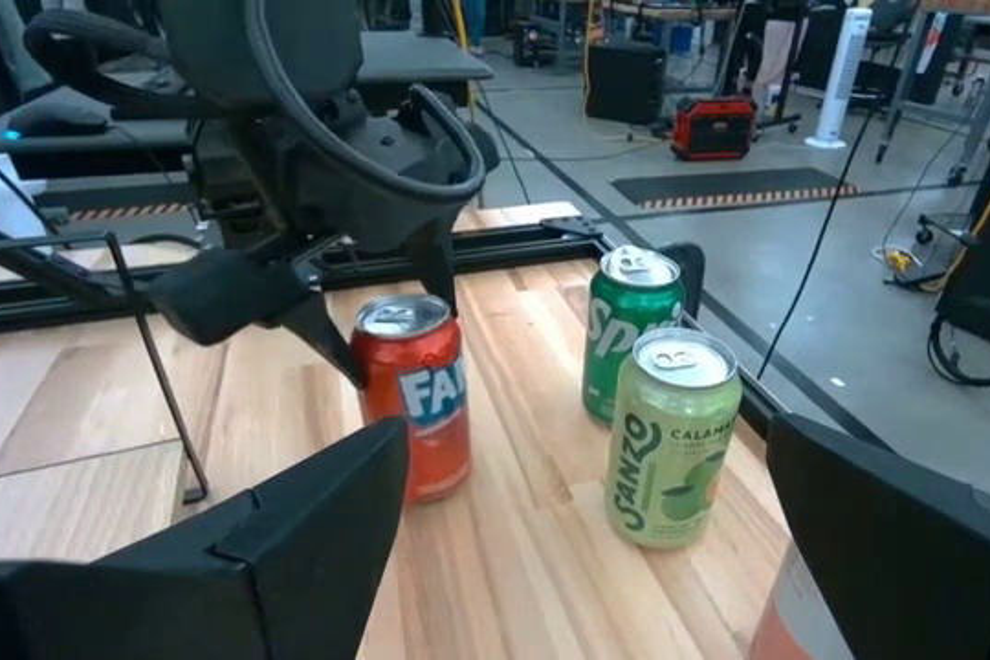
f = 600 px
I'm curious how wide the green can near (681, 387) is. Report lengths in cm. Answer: approximately 6.1 cm
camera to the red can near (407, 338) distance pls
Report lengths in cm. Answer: approximately 31.9 cm
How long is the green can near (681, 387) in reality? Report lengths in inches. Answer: approximately 5.0 in
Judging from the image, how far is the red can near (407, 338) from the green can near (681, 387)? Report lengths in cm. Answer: approximately 14.5 cm
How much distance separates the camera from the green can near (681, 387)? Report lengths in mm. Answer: approximately 295 mm
